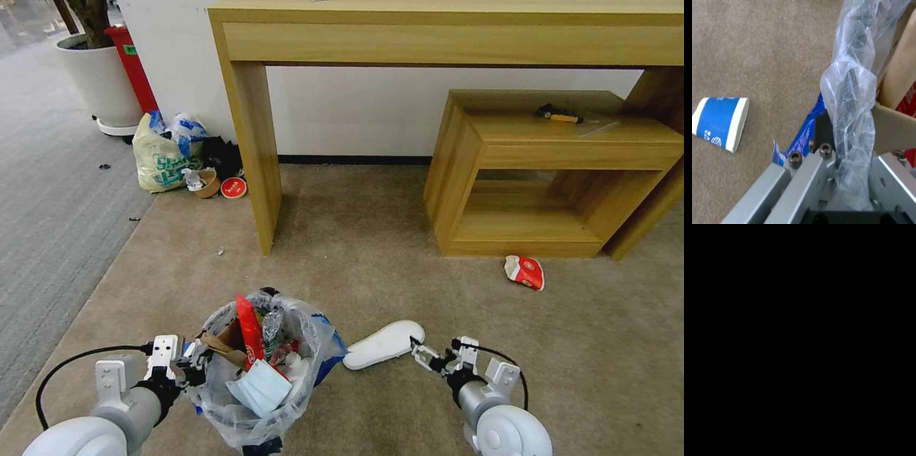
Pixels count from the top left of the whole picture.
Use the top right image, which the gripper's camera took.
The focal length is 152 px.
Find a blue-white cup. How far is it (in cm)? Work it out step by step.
Location: (719, 122)
Edge pixels: (694, 112), (743, 126)
Size in the image = sqrt((743 - 694)^2 + (126 - 112)^2) = 51 px
Real size ≈ 12.3 cm
Distance = focal length * real size / size in the image = 152 * 12.3 / 51 = 36.7 cm
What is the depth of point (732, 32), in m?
0.496
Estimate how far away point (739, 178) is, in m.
0.364
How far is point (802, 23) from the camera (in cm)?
55.5
